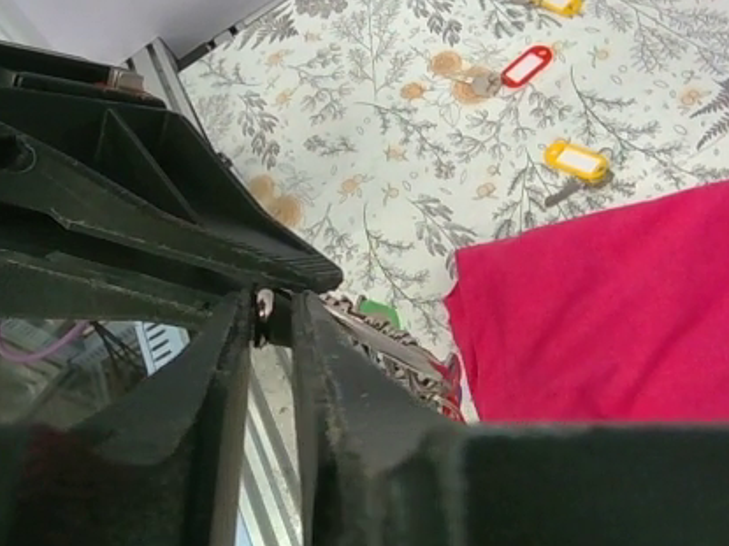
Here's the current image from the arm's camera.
Would panning the wrist camera slightly right bring the yellow-tagged key @ (x=571, y=158) nearer the image centre?
Yes
Suppose a half-photo thumbnail must exclude the part of the cloth @ (x=677, y=308). Which half, left or right, should it show?
Left
Which way should the yellow-tagged key @ (x=571, y=158) slide to reach the farther side edge of the photo, right or left?
Left
